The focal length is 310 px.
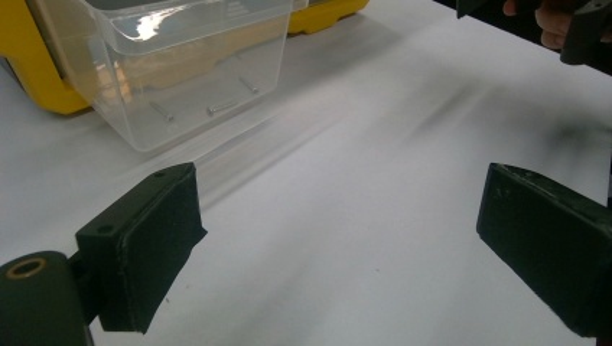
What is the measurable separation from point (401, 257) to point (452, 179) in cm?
9.1

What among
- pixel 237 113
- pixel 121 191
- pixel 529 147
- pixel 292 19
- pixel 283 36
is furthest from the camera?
pixel 292 19

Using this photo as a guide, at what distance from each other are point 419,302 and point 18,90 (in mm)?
305

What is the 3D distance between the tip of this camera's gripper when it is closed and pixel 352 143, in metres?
0.14

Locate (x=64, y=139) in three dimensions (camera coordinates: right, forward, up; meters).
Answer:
(-0.157, 0.203, 0.022)

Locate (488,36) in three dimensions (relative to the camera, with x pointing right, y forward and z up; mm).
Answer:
(272, 457, 200)

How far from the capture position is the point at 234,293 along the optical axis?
0.16m

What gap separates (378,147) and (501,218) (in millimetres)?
185

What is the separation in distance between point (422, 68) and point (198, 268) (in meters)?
0.32

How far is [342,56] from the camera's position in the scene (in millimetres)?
341

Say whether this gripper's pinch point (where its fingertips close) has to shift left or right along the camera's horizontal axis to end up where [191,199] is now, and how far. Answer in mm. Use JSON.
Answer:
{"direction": "left", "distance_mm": 44}

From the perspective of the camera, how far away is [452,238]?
207mm

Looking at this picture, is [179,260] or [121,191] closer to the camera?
[179,260]

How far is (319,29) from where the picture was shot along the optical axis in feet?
1.22

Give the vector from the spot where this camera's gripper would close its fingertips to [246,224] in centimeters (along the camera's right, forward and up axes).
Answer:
(-4.5, 7.4, -2.4)

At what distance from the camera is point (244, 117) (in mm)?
249

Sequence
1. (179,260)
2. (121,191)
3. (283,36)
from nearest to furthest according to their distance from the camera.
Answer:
(179,260)
(121,191)
(283,36)

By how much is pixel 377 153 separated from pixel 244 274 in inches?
5.52

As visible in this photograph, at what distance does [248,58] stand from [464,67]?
29.9 cm

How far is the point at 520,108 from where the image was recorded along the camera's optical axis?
33.6cm

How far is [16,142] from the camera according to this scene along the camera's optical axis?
0.638 feet

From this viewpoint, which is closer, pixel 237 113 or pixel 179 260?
pixel 179 260

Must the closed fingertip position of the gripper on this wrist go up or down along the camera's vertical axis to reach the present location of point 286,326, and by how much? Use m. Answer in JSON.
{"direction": "down", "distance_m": 0.069}

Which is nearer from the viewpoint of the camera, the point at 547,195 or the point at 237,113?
the point at 547,195

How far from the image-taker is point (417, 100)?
12.26 inches

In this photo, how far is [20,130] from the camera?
201 millimetres

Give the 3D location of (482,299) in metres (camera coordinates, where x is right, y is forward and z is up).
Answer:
(0.105, 0.182, -0.075)
